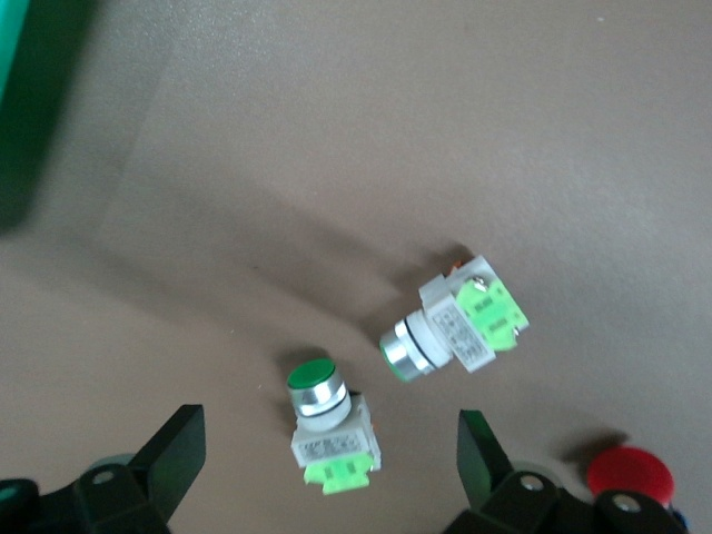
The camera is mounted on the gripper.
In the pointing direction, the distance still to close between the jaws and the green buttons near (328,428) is 0.044 m.
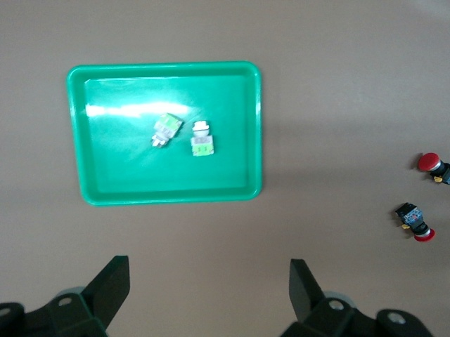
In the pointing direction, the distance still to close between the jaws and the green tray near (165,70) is 0.330 m.
